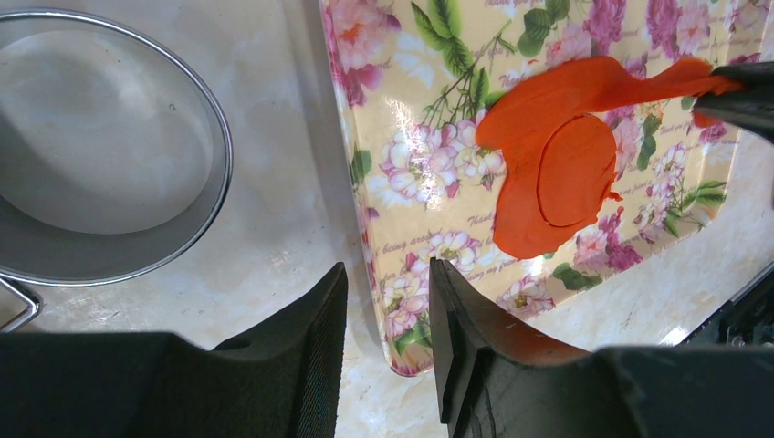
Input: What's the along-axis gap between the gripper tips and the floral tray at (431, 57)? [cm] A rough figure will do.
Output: 8
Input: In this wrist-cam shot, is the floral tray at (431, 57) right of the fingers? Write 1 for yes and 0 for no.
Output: 1
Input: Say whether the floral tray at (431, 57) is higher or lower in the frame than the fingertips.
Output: higher
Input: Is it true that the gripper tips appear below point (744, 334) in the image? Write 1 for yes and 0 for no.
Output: 0
